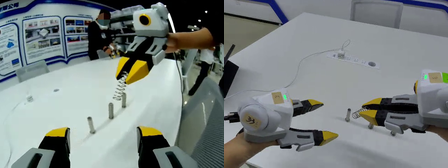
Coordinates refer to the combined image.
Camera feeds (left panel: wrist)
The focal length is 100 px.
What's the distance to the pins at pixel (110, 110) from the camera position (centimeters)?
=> ~28.7 cm
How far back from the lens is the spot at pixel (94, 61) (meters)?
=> ~1.274 m
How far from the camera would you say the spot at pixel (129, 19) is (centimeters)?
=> ~236.1 cm
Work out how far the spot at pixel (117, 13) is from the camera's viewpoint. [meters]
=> ~2.195 m
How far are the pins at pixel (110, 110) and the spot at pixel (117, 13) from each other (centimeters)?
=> ~283.8 cm
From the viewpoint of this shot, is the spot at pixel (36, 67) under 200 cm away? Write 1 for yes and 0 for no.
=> 1
